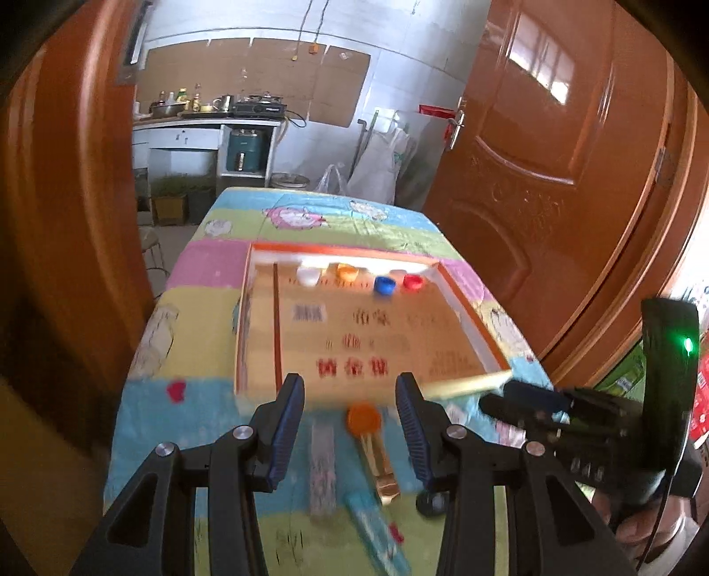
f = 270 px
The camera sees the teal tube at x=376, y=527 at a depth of 6.1 inches.
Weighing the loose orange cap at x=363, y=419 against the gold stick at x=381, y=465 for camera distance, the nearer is the gold stick.
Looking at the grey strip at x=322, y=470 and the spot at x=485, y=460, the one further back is the grey strip at x=322, y=470.
